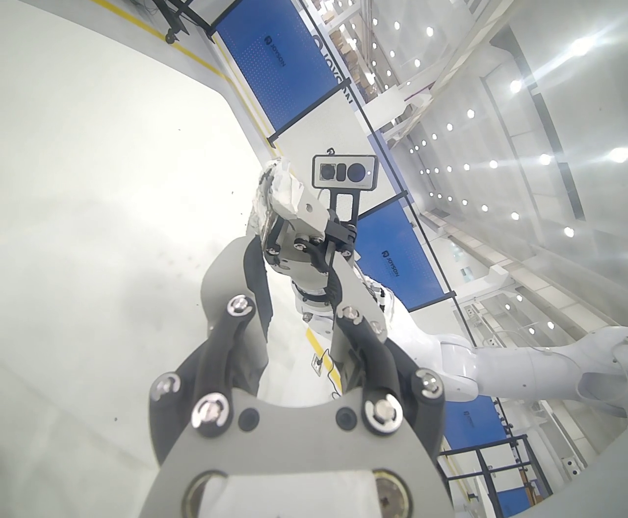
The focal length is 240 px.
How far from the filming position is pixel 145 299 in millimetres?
226

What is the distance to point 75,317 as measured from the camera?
0.567ft

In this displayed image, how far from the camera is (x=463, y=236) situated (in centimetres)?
655.7

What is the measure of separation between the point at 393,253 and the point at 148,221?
2906mm

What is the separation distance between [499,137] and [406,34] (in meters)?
3.71

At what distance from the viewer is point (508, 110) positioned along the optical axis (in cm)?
490.9

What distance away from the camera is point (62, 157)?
207 mm

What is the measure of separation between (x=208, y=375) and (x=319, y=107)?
2.96m

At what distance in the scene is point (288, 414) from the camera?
61 mm

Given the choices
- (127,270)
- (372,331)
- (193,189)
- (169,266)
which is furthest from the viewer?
(193,189)

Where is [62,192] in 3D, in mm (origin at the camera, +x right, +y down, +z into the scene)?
(-219, -60, 197)

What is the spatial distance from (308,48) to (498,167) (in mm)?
5718

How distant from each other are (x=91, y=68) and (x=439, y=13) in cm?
804.3

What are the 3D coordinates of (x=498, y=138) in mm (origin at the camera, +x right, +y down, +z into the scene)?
(4615, -2868, 5305)

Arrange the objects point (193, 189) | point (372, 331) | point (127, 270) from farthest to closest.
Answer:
1. point (193, 189)
2. point (127, 270)
3. point (372, 331)

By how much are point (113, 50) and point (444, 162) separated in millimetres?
8422

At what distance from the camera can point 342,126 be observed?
2.51 m

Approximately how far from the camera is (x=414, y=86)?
5862 mm

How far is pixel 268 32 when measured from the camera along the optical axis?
7.733 ft

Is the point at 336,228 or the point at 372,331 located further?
the point at 336,228

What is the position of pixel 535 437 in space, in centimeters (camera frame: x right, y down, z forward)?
(516.4, 401.1, 466.5)

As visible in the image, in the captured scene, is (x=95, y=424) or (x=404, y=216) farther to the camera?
(x=404, y=216)

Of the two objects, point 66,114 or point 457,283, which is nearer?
point 66,114
